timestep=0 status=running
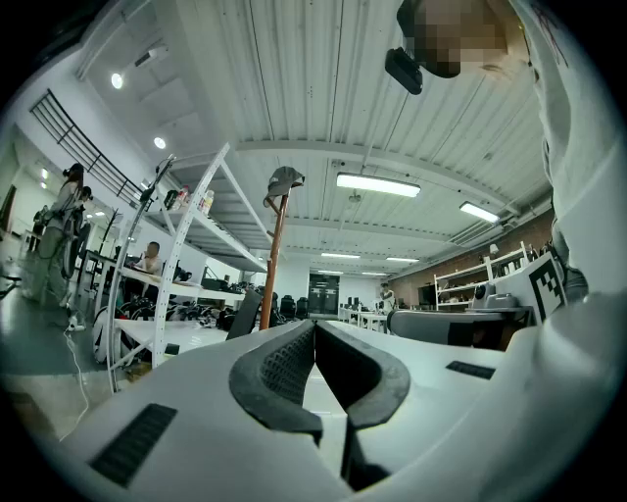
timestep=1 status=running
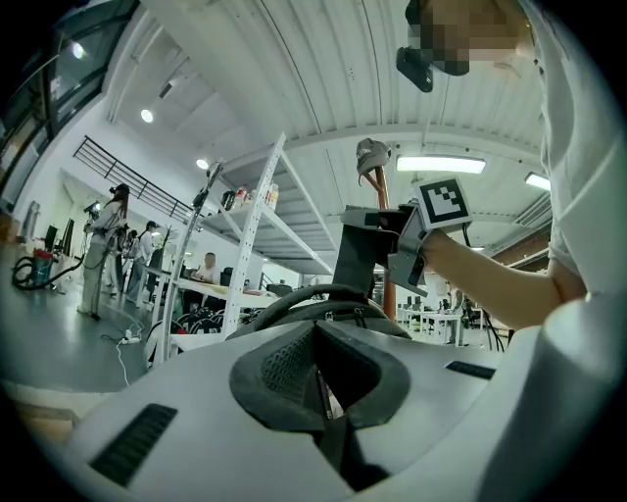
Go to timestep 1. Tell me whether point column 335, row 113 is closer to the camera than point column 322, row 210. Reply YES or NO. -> YES
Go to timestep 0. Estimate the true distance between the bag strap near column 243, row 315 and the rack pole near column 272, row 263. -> about 0.22 m
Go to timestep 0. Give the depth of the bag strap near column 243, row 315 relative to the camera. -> about 0.48 m
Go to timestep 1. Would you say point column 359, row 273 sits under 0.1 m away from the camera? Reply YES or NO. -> NO
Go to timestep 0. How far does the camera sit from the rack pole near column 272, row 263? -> about 0.58 m
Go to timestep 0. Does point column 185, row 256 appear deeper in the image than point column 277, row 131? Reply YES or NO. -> YES
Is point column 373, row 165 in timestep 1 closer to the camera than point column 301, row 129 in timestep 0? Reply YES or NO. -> YES
